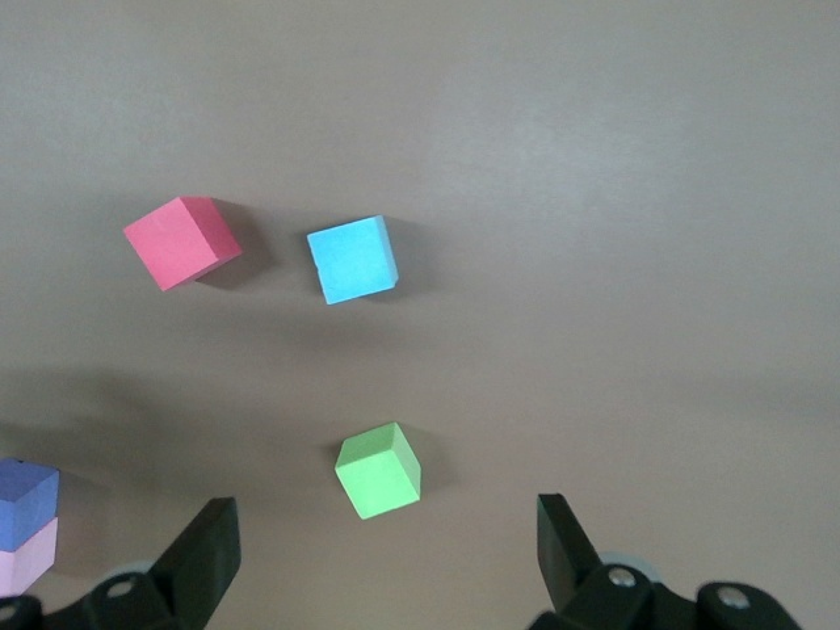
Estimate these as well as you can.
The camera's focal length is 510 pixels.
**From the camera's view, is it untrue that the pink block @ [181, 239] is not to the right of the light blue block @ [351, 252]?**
no

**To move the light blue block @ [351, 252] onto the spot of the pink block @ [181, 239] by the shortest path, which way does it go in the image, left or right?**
left

